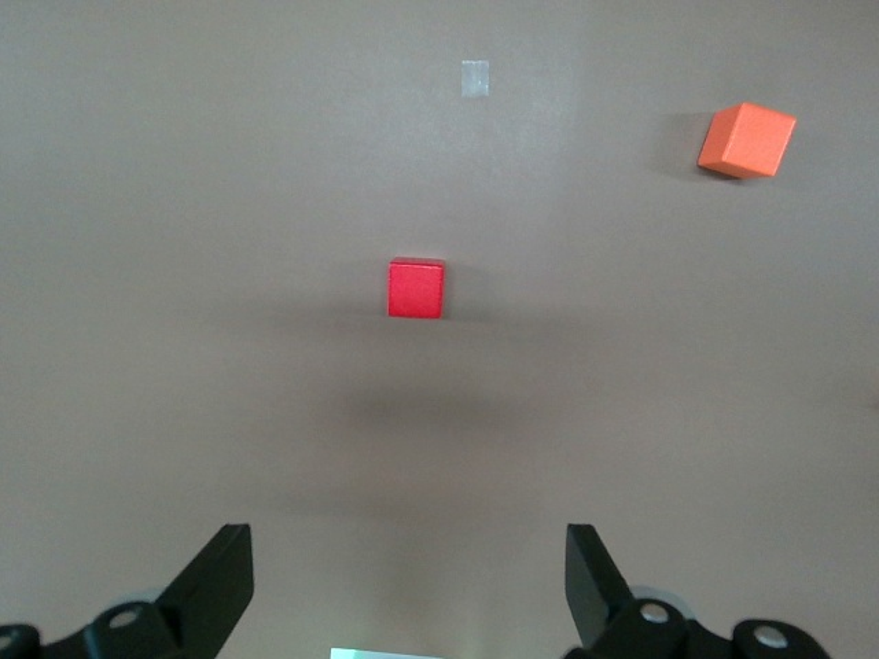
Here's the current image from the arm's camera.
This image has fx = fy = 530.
Input: Seen from the camera, which direction should I sweep my arm to get from the orange block at (x=749, y=136) over to the red block at (x=416, y=280): left or right?
Output: left
Input: Reading the photo row by row from the top, which of the red block at (x=416, y=280) or the orange block at (x=749, y=136) would you reach first?
Output: the orange block
Input: Suppose the frame were flipped horizontally; would the orange block at (x=749, y=136) then be rightward of the red block at (x=416, y=280)?
Output: no
